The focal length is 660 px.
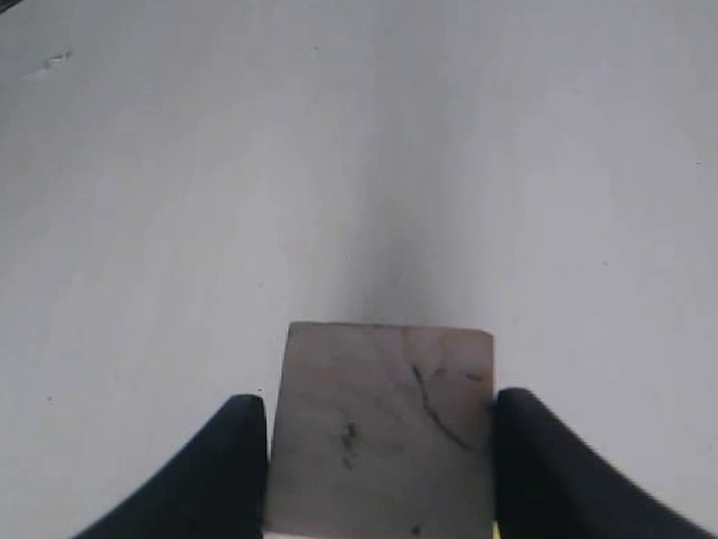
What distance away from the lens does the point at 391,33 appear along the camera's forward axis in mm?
546

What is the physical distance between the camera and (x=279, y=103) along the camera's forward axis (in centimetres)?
50.0

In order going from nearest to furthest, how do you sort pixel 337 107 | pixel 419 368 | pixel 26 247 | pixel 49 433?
pixel 419 368 → pixel 49 433 → pixel 26 247 → pixel 337 107

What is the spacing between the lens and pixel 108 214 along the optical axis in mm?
443

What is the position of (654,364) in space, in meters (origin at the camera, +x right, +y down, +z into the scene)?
(0.176, 0.057, 0.397)

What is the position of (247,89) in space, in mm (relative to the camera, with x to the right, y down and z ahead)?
(-85, -137, 507)

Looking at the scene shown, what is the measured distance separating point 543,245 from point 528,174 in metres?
0.06

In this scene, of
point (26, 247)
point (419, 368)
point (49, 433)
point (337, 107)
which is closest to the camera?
point (419, 368)

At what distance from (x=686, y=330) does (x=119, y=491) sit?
34.0 cm

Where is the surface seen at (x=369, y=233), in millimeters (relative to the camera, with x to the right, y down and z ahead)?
(7, -24, 441)

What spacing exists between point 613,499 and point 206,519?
4.6 centimetres

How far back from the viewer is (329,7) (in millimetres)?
560

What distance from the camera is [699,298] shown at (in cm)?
42.1

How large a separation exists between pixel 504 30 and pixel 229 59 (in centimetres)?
22.7

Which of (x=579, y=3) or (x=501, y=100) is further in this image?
(x=579, y=3)

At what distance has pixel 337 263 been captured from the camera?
428mm

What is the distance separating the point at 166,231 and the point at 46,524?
183mm

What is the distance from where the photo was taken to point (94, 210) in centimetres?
44.4

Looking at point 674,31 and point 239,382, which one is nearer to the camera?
point 239,382

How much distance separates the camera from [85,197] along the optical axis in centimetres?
45.0

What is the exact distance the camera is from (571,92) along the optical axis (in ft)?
1.69

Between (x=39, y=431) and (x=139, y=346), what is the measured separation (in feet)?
0.22

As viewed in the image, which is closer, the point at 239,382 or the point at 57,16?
the point at 239,382
